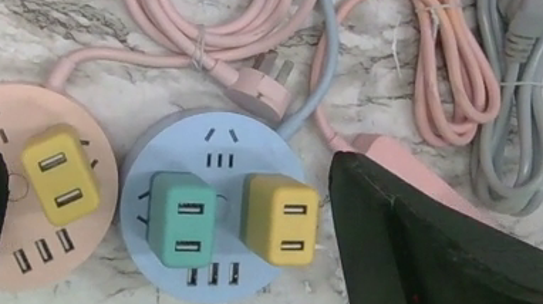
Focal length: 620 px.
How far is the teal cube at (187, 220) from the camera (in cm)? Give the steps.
Real size ≈ 3.4 cm
Endpoints: (148, 218), (214, 222)
Size in pixels = √((214 - 148)² + (222 - 218)²) = 66 px
Depth = focal length · real size / size in pixels = 620 · 3.4 / 66 = 31.9 cm
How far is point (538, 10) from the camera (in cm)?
36.5
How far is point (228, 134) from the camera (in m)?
0.343
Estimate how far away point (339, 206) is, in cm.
14.5
